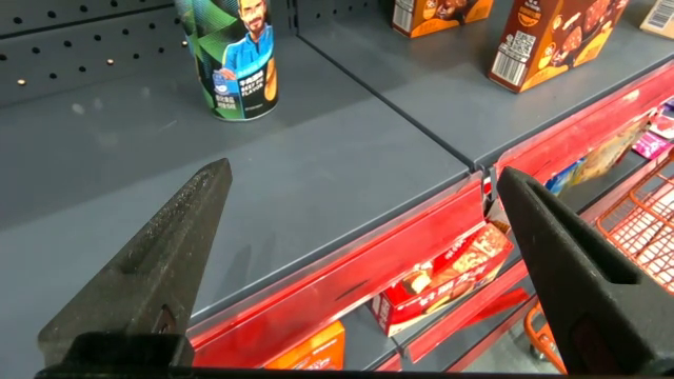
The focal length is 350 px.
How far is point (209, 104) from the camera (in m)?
0.305
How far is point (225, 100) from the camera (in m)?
0.288
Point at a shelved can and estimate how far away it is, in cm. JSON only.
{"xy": [228, 27], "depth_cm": 24.6}
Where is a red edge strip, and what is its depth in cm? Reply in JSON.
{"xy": [263, 325], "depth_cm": 19.9}
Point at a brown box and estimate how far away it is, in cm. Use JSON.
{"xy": [558, 31], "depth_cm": 30.3}
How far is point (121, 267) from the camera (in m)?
0.081
